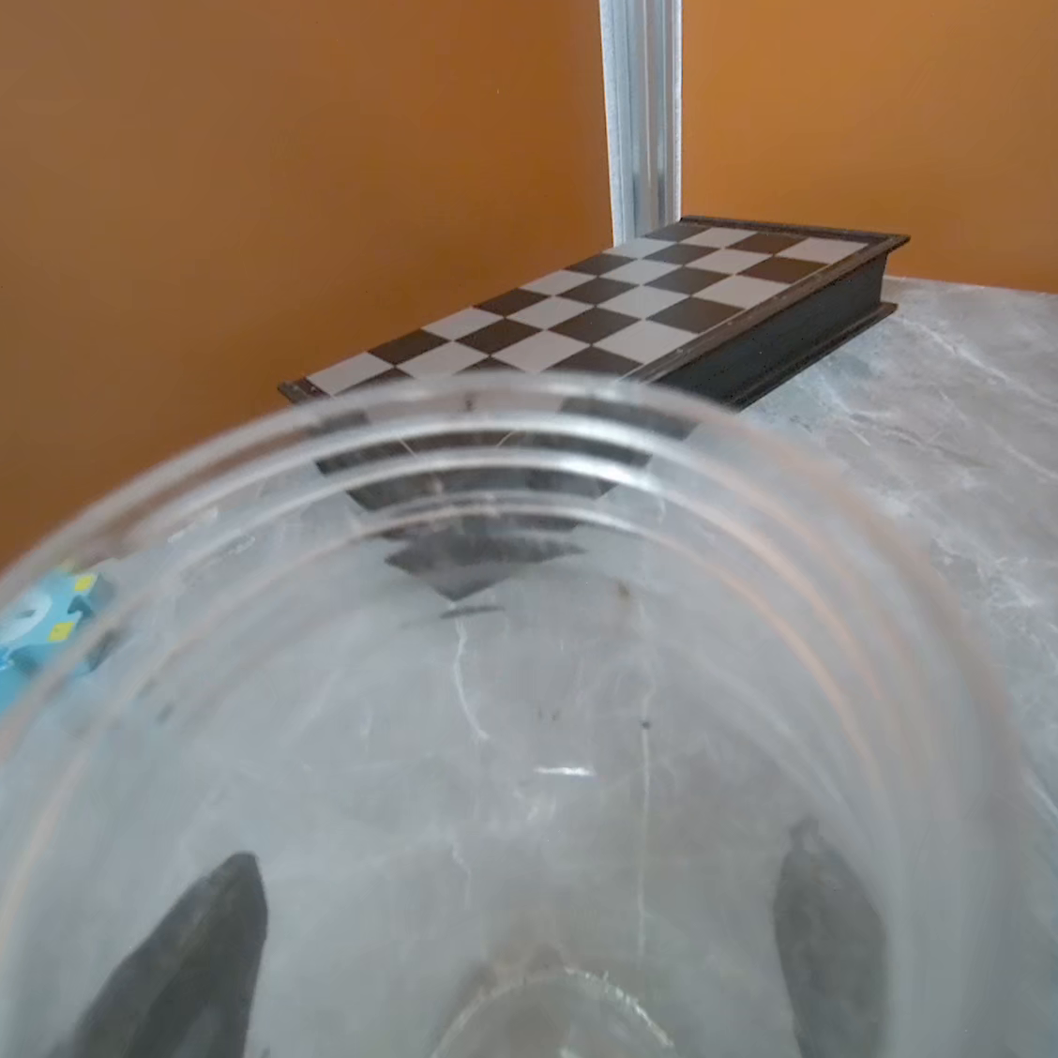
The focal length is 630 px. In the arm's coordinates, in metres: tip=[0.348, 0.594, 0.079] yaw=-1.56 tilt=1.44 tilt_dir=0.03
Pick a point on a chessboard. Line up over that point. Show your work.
Chessboard: pixel (614, 310)
Going straight down, the gripper lands at: (571, 1048)
Error right in the image ≈ 0.045 m
Error up in the image ≈ 0.288 m
Image right, in the arm's axes = (cos(yaw), sin(yaw)) = (cos(-1.56), sin(-1.56)) = (0.011, -1.000)
Image up, in the arm's axes = (-sin(yaw), cos(yaw)) = (1.000, 0.011)
Move = error right × image right + error up × image up = 0.045 × (0.011, -1.000) + 0.288 × (1.000, 0.011) = (0.288, -0.042) m
Target = tip + move = (0.348, 0.594) + (0.288, -0.042) = (0.636, 0.552) m
Length of the move = √(0.288² + (-0.042)²) = 0.291 m
Lined up to begin with (within 0.02 m)? 0.291 ≥ 0.02, so no
